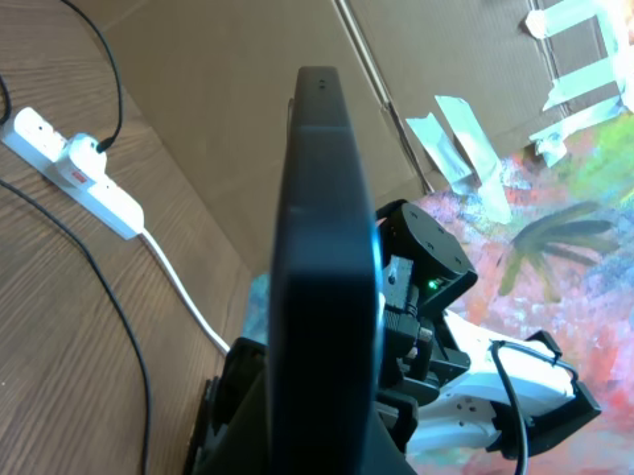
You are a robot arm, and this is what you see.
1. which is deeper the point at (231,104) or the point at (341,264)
the point at (231,104)
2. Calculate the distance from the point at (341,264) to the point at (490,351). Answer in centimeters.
around 35.7 cm
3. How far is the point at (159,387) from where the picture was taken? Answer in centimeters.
around 51.5 cm
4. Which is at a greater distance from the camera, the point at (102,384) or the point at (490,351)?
the point at (102,384)
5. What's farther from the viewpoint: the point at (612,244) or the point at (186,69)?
the point at (612,244)
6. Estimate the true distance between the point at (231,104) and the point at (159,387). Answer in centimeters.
around 55.9 cm
